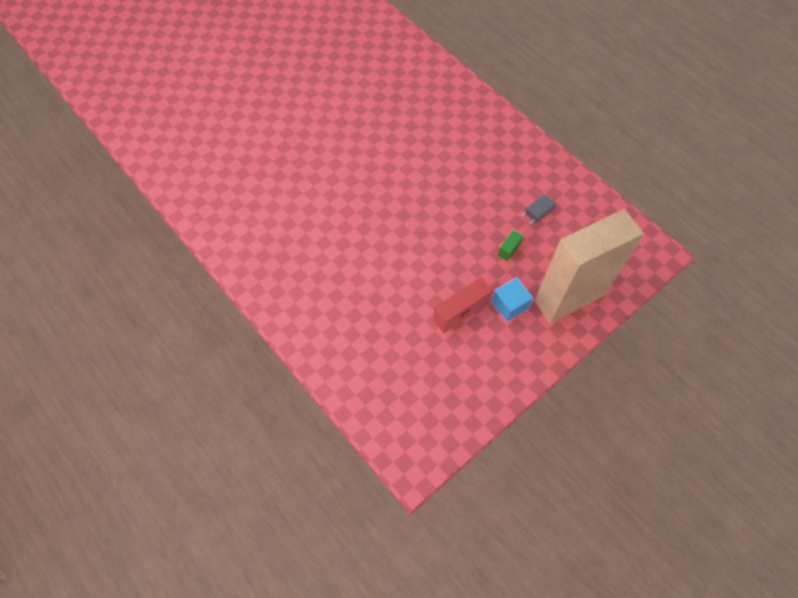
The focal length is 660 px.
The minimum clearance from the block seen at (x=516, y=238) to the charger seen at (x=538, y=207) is 4 centimetres.
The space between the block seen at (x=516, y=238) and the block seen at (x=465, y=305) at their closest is 7 centimetres.
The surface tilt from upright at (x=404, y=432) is 90 deg.
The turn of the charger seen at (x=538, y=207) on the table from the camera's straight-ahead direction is 50 deg.
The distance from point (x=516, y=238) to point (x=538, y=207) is 8 centimetres.
